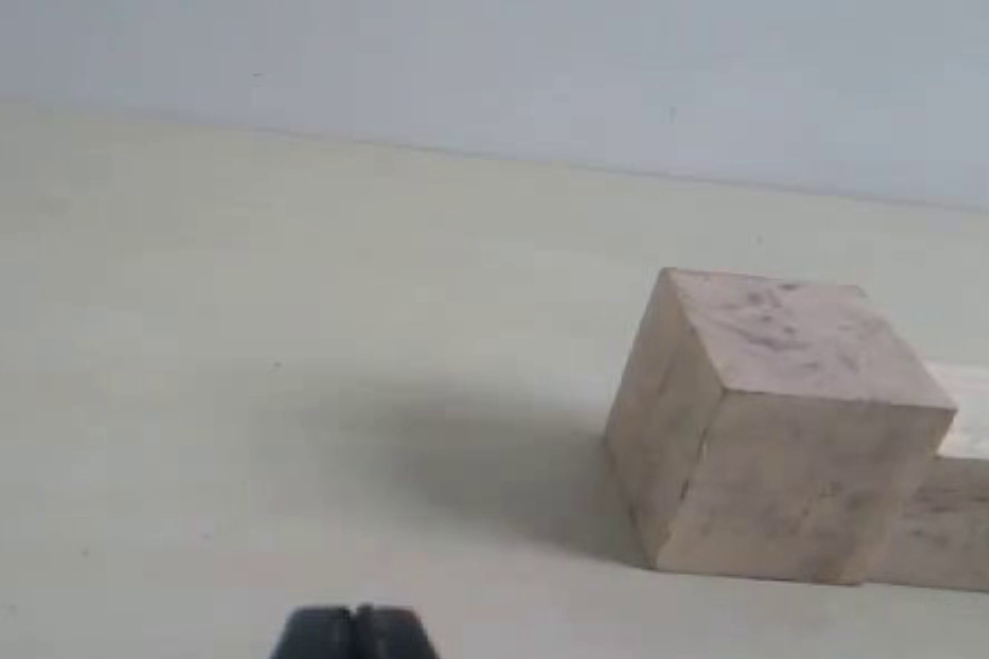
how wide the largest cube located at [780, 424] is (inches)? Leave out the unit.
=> 4.6
